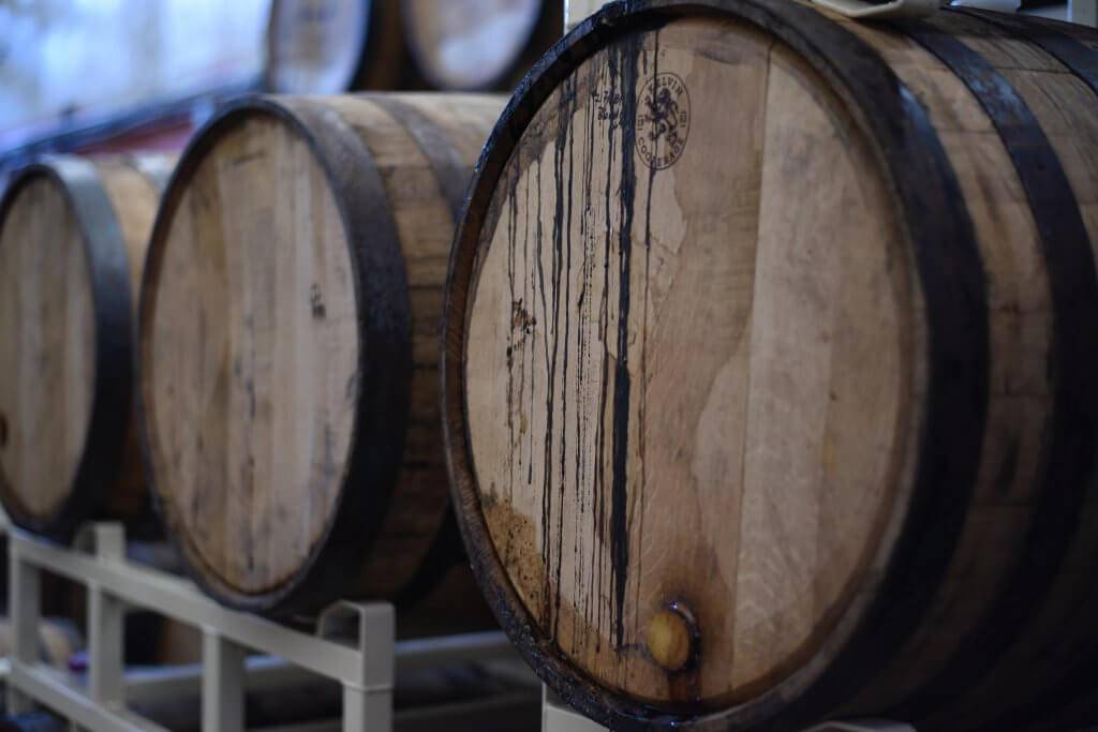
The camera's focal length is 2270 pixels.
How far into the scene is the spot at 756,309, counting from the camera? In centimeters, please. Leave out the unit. 178
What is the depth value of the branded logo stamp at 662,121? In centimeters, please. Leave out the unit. 186
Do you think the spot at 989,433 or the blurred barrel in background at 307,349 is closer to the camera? spot at 989,433
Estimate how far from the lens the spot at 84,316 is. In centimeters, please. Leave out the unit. 304
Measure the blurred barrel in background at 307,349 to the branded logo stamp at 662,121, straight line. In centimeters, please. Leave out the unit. 68
